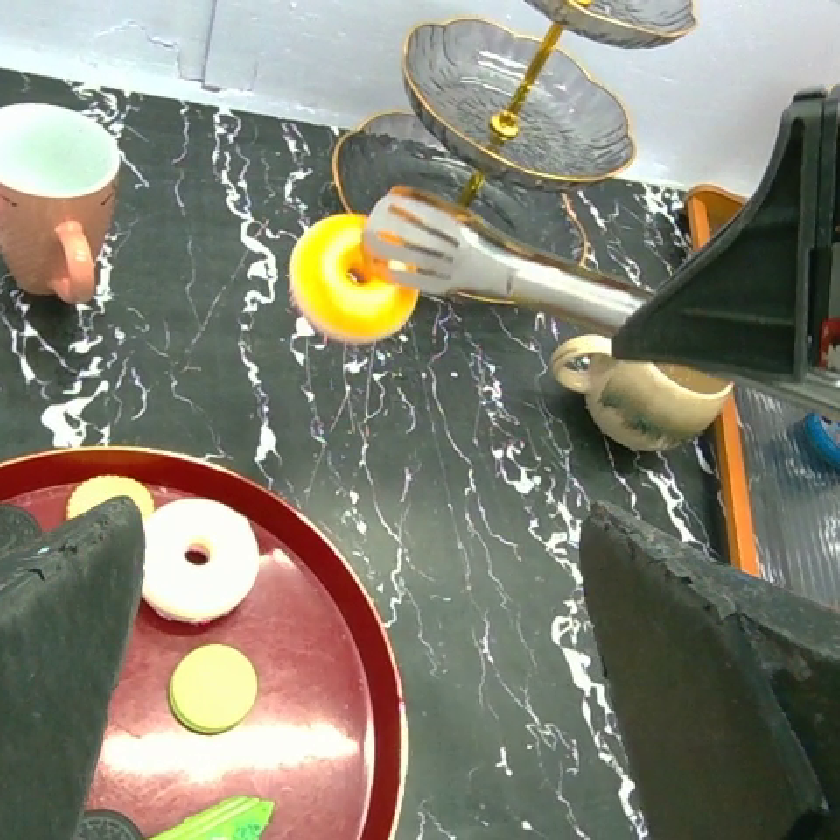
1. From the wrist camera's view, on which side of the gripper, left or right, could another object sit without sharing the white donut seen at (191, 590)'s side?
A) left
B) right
B
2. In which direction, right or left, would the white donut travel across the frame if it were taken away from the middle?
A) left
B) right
A
